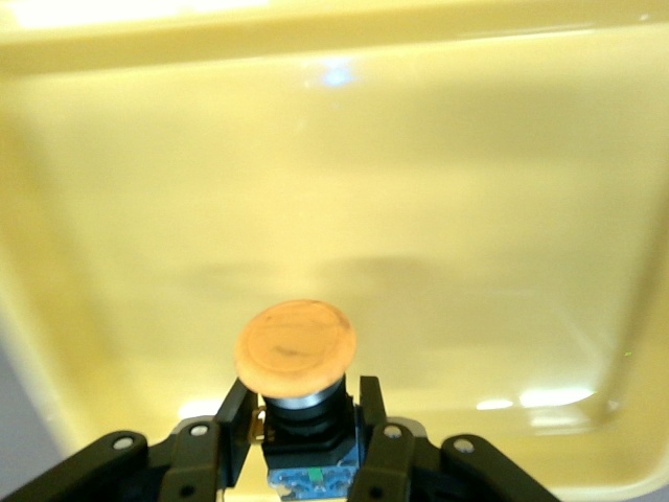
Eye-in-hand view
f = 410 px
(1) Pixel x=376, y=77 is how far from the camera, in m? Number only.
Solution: 0.162
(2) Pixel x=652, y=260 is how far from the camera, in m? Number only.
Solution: 0.194
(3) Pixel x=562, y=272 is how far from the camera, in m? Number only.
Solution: 0.199
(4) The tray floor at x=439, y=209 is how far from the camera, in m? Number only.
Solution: 0.186
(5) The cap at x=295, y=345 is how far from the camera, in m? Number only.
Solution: 0.130
